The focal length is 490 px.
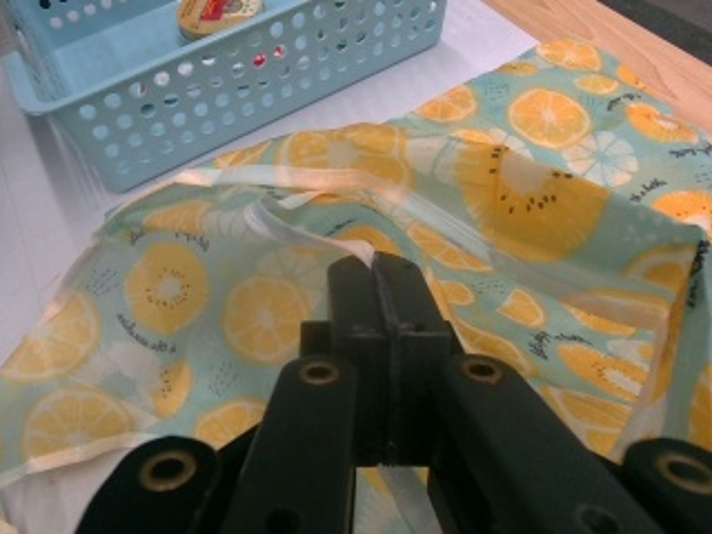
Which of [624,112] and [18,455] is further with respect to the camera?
[624,112]

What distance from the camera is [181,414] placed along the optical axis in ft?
0.760

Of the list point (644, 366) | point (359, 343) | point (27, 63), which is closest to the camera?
point (359, 343)

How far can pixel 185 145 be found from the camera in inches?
12.28

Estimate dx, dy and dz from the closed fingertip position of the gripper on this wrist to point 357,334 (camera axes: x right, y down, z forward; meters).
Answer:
(-0.002, 0.005, -0.031)

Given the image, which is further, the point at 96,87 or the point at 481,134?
the point at 481,134

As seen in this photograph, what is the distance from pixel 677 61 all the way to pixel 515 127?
173mm

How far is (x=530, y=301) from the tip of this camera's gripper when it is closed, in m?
0.166

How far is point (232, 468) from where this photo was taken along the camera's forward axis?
0.203 feet

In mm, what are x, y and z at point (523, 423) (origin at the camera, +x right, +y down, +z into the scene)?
(21, 20, 62)

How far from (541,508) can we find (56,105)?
0.928ft

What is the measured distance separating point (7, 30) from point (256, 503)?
0.353 meters

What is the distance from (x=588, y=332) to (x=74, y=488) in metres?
0.258

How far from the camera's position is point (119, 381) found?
0.747 ft

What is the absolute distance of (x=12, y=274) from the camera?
28.6cm

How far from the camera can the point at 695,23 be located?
138.3 cm

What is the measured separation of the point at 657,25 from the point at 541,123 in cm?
141.7

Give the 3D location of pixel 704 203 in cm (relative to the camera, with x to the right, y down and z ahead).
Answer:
(19.3, -3.5, 28.0)

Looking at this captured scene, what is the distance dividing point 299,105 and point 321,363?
30.1 centimetres

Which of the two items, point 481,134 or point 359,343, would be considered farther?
point 481,134

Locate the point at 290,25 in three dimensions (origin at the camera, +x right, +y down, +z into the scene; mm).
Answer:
(-40, -145, 288)

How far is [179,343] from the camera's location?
22.8 centimetres

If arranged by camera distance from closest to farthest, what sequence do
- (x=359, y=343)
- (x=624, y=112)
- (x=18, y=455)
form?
(x=359, y=343) → (x=18, y=455) → (x=624, y=112)

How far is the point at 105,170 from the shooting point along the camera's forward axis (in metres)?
0.293

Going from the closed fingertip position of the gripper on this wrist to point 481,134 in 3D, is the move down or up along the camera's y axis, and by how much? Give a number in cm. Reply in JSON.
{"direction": "up", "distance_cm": 9.1}

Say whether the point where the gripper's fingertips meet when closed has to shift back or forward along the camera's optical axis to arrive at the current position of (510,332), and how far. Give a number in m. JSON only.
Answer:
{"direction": "forward", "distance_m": 0.132}

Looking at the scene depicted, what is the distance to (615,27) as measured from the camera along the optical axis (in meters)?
0.409
